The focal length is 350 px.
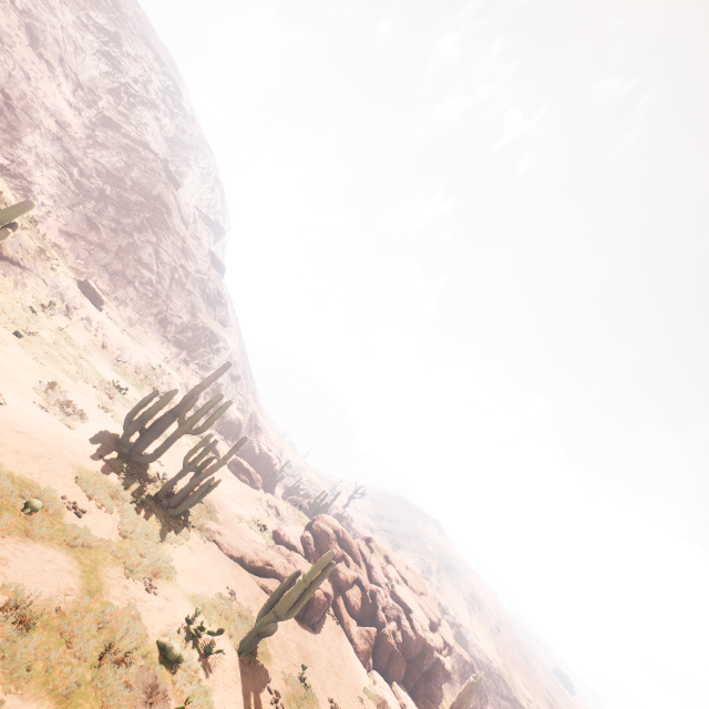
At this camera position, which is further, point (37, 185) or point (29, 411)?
point (37, 185)

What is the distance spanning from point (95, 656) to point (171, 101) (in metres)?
87.4

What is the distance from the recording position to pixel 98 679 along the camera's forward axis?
5.76 m

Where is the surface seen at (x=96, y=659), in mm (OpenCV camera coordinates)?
(-4450, 5273, 6125)

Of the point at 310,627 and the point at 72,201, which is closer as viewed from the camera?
the point at 310,627

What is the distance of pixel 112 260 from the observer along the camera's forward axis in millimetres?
37750

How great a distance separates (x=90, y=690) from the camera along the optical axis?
5.63 meters

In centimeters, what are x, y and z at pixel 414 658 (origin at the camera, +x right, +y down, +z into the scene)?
(326, 1642, 1914)

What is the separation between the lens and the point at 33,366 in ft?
46.8

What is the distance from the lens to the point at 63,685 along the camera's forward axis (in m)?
5.39

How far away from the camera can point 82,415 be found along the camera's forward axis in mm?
13188

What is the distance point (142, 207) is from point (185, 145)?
108ft

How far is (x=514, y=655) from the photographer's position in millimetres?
63094

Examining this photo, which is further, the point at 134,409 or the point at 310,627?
the point at 310,627

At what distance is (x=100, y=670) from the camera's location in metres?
5.89

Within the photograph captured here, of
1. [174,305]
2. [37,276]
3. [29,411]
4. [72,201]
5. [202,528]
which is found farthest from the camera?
[174,305]

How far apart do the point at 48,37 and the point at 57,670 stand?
6838cm

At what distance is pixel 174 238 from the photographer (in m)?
49.3

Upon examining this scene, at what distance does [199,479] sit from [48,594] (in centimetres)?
762

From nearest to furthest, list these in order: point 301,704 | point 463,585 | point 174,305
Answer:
1. point 301,704
2. point 174,305
3. point 463,585

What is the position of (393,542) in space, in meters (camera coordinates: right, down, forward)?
(7.70, 36.78, 69.44)

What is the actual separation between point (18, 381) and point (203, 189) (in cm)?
7477

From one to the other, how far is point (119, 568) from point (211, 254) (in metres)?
60.2
